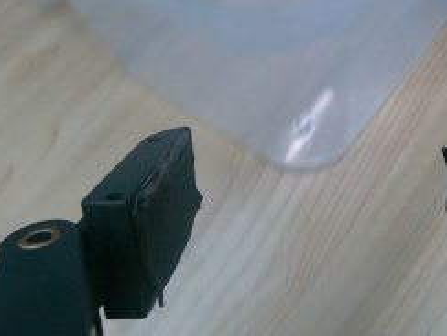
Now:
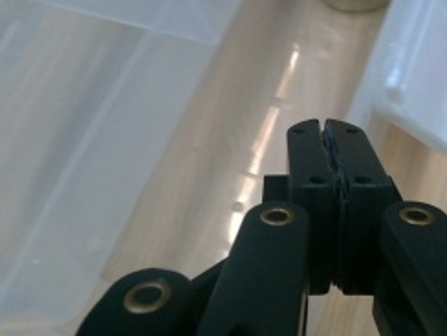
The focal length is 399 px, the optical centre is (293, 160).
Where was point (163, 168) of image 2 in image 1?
[243, 10]
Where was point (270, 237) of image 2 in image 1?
on the gripper
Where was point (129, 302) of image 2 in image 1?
on the gripper
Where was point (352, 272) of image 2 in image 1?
on the gripper
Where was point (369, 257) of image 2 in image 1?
on the gripper
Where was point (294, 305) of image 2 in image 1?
on the gripper
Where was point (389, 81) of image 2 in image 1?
out of view
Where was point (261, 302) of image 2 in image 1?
on the gripper
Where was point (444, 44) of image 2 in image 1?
out of view
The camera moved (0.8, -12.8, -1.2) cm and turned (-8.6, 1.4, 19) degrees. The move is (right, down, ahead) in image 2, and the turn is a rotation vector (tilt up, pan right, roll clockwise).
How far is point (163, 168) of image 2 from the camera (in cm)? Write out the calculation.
In image 1: (243, 10)
Lens distortion: small
Corrected for the turn = (243, 10) rotated by (8.6, -1.4, -19) degrees = (170, -34)
Disparity in y = -34 - 168 = -202 px
Pixels from centre = -34 - 160 = -194 px
Depth = (focal length · move down - pixels from centre · move ahead) / disparity = (399 · (-12.8) - (-194) · (-1.2)) / (-202) = (-5107.2 - 232.8) / (-202) = -5340 / (-202) = 26.4 cm
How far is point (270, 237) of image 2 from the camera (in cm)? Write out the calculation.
In image 1: it moves with the camera, so can't triangulate
Estimated depth ≈ 7.1 cm
